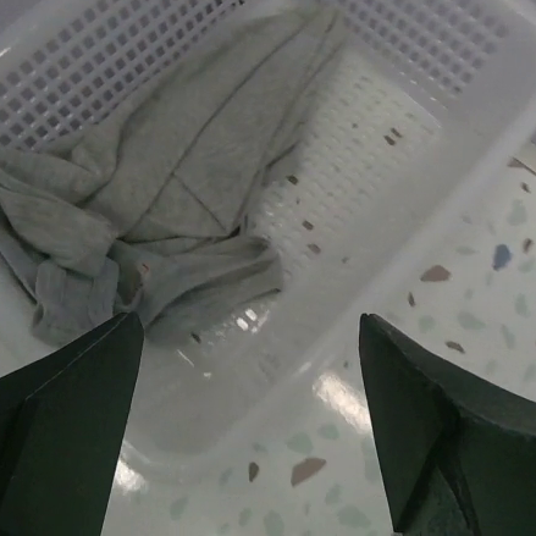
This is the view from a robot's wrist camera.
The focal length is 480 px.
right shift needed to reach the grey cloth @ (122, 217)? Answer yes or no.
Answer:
no
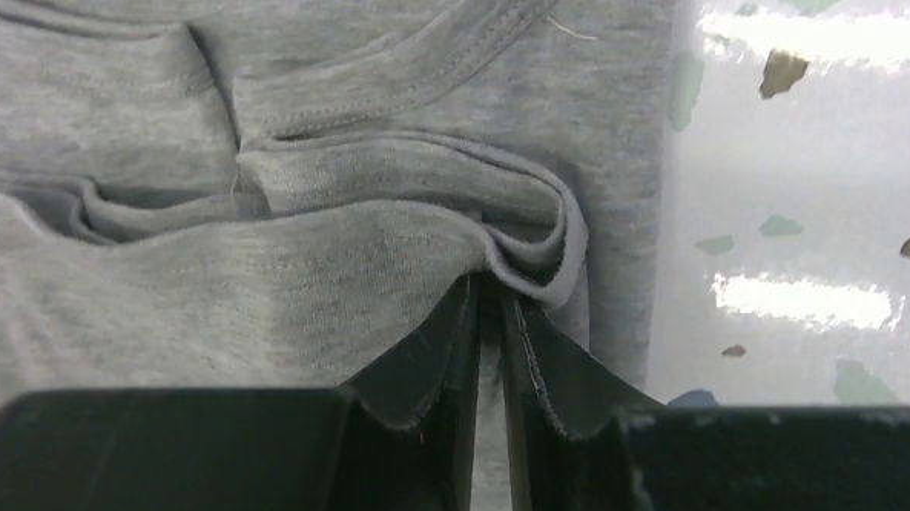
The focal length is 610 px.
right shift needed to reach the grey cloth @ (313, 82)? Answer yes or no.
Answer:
no
